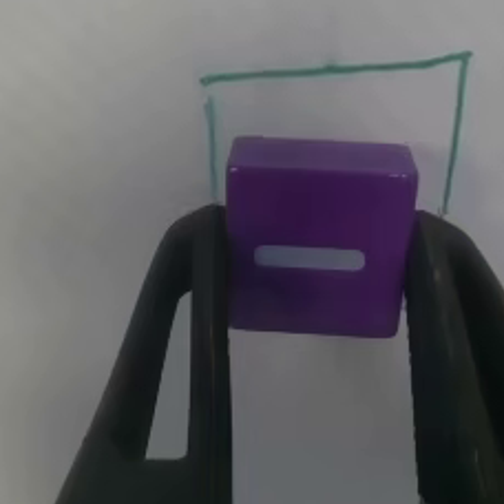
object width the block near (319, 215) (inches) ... 1.1
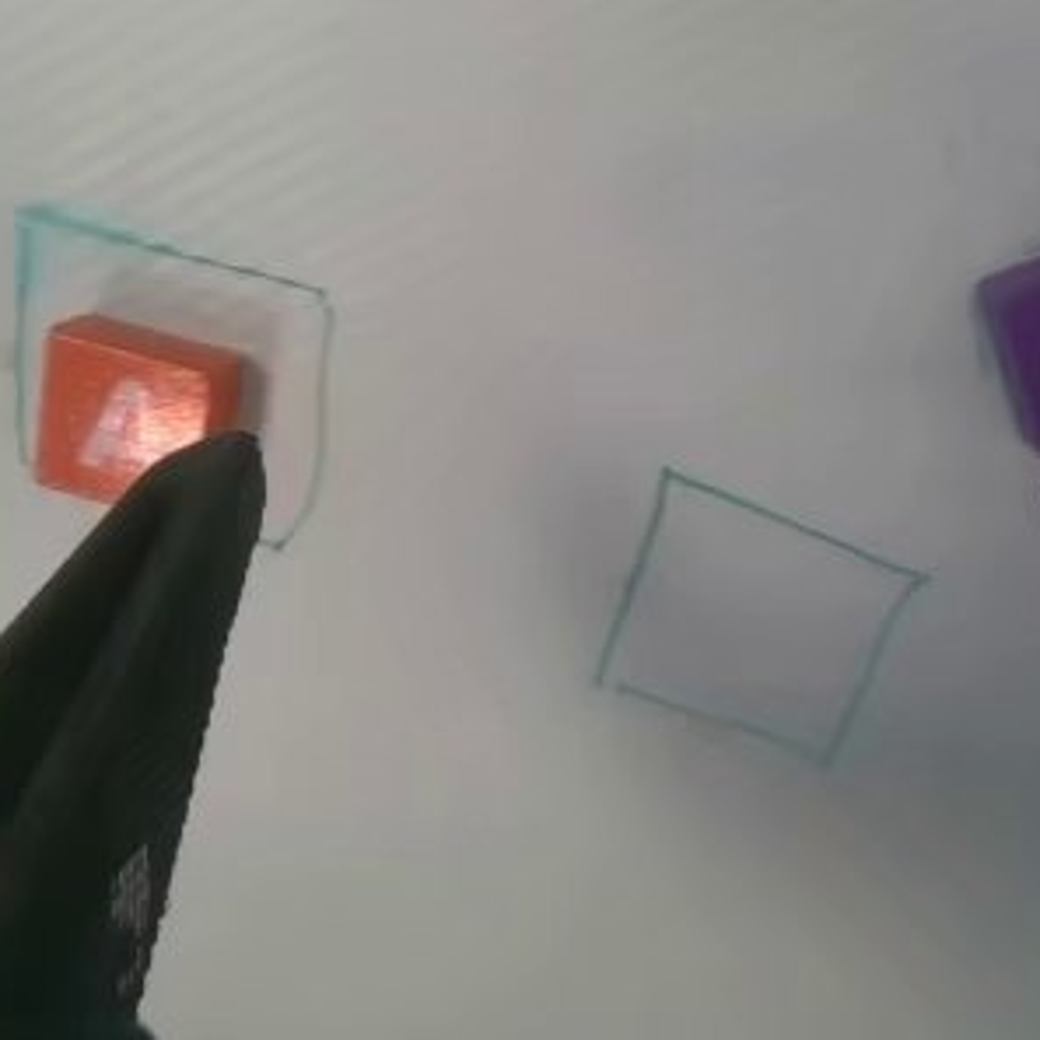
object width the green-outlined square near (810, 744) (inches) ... 2.0
